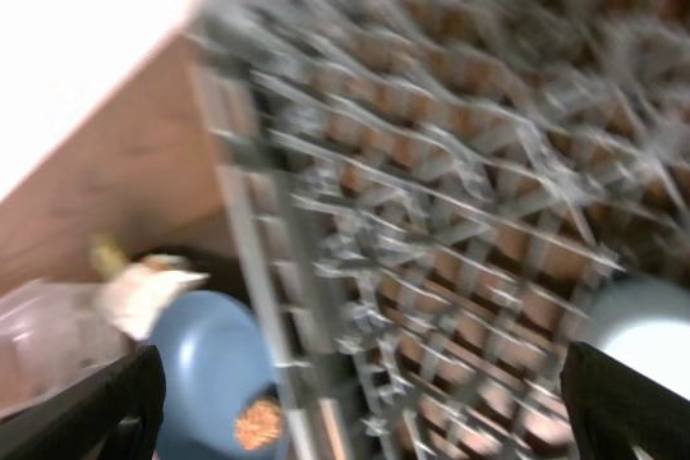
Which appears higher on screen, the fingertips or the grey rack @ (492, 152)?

The grey rack @ (492, 152)

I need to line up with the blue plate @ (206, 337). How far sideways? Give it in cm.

Left: 18.0 cm

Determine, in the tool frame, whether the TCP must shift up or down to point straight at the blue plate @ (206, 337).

Down

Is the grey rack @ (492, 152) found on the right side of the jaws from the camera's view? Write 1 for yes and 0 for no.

1

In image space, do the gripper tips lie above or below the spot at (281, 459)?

Above

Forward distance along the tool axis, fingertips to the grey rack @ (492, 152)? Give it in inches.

9.3 in

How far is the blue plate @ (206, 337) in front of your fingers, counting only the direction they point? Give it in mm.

290 mm

